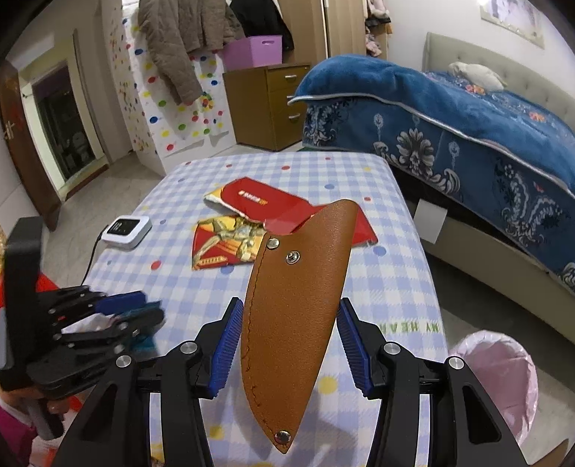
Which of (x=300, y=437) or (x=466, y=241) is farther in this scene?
(x=466, y=241)

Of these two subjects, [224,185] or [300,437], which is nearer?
[300,437]

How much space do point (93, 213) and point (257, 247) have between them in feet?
5.983

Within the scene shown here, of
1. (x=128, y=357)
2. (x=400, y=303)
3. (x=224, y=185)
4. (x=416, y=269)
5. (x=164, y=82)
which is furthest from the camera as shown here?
(x=164, y=82)

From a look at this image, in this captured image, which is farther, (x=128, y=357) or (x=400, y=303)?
(x=400, y=303)

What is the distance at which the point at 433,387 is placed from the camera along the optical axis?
5.7 cm

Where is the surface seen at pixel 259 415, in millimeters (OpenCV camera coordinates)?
(-14, 86, 83)

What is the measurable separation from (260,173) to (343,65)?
322 mm

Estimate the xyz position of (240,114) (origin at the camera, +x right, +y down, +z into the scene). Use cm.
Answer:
(-33.0, -85.0, 145.3)

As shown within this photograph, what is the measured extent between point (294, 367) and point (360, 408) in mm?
84

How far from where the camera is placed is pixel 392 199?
0.307 meters

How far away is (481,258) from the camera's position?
0.446 metres

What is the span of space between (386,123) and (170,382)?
1.802 ft

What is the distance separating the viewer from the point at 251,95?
1.279 metres

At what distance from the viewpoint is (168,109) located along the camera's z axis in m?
1.155

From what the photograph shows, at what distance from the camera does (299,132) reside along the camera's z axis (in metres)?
1.516

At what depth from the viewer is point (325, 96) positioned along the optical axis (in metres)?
0.457

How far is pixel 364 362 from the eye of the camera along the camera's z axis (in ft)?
0.228

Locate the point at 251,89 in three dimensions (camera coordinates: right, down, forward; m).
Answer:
(-0.231, -0.921, 1.248)

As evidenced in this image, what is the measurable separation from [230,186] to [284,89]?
1228 mm

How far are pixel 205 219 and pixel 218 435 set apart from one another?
24.9cm

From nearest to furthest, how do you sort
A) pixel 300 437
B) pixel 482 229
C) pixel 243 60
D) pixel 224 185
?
1. pixel 300 437
2. pixel 224 185
3. pixel 482 229
4. pixel 243 60

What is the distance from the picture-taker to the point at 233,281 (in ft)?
0.722
